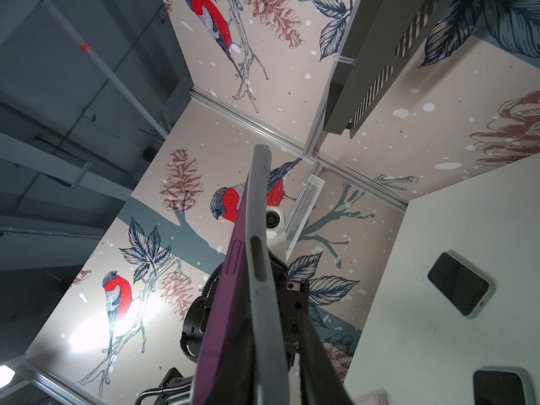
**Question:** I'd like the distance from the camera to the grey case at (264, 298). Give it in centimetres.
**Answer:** 8.7 centimetres, roughly.

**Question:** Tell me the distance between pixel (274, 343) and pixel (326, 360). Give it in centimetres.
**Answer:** roughly 1.7 centimetres

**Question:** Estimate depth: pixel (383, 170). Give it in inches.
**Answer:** About 30.3 inches.

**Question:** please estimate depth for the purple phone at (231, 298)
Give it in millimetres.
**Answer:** Roughly 93 millimetres from the viewpoint.

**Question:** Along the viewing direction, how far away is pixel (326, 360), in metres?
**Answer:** Around 0.071 metres.

